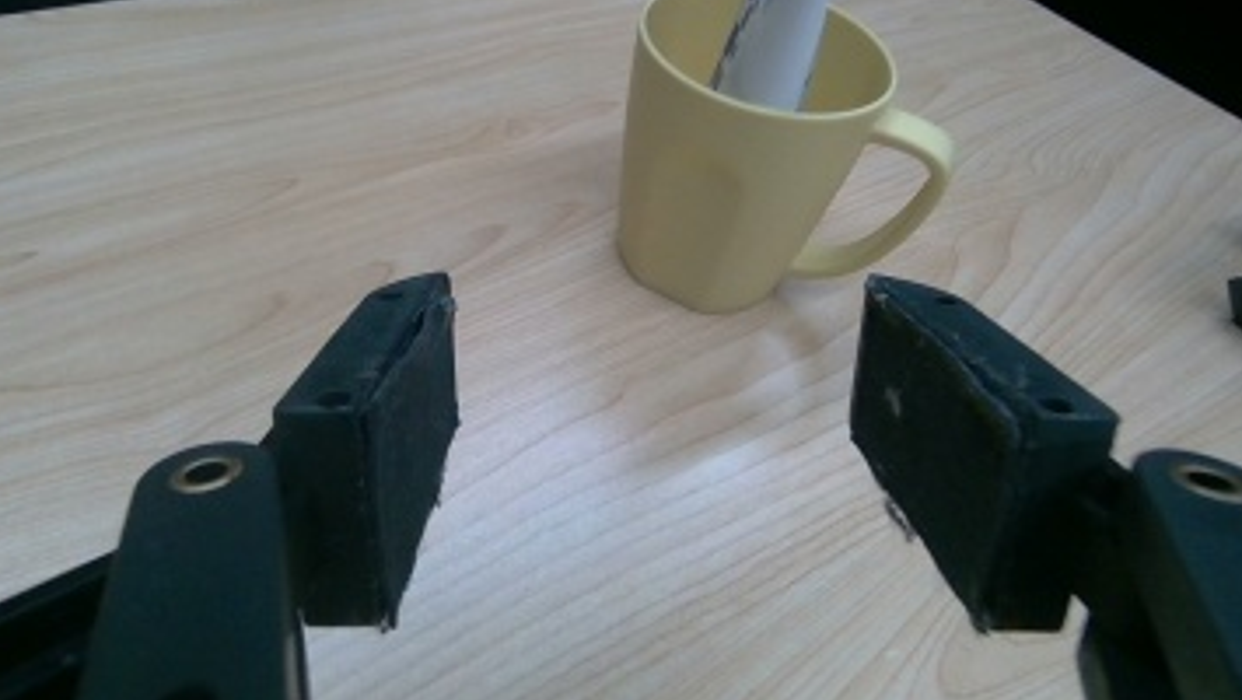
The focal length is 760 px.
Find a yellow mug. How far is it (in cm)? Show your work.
Location: (736, 169)
Edge pixels: (624, 139), (948, 162)
Span in the image = √((948 - 624)² + (162 - 139)²) = 325 px
Actual span ≈ 10.7 cm
Depth = focal length × actual span / span in the image = 760 × 10.7 / 325 = 25.0 cm
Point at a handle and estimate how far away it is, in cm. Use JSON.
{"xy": [907, 134], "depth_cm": 24.4}
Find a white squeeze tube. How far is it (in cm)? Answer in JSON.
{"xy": [760, 75], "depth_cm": 22.3}
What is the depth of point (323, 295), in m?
0.287
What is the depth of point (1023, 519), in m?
0.071
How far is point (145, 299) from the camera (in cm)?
27.4
